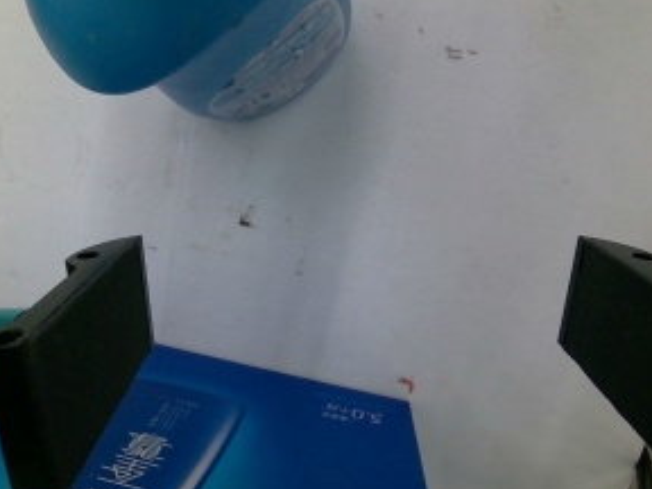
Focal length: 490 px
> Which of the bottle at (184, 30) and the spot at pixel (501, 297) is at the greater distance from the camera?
the spot at pixel (501, 297)
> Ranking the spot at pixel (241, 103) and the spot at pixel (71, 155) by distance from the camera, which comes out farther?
the spot at pixel (71, 155)
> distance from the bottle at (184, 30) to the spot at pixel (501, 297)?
about 22.5 cm
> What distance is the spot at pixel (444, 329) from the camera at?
about 28.3 cm
